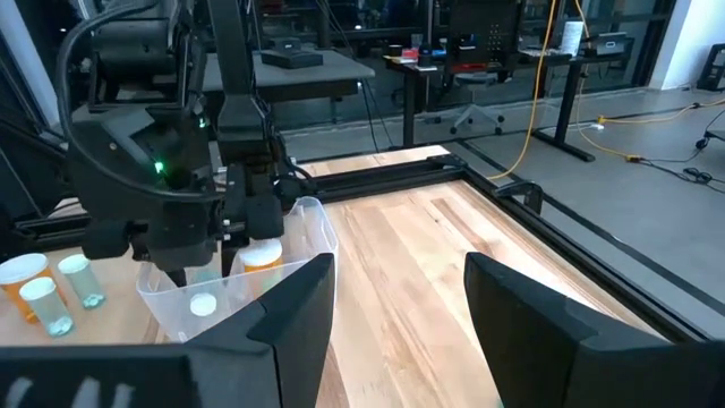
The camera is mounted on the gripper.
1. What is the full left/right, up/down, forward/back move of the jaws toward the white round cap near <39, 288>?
left: 0.344 m / down: 0.151 m / forward: 0.213 m
